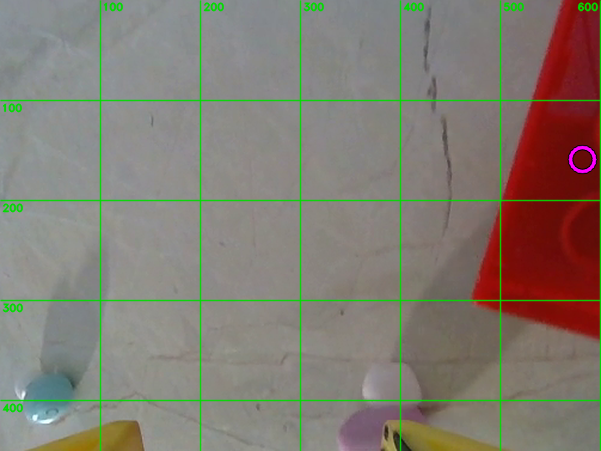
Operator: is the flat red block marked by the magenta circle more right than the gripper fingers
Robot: yes
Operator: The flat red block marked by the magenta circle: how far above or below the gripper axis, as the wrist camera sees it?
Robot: 0.056 metres up
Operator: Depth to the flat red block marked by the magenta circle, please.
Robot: 0.069 metres
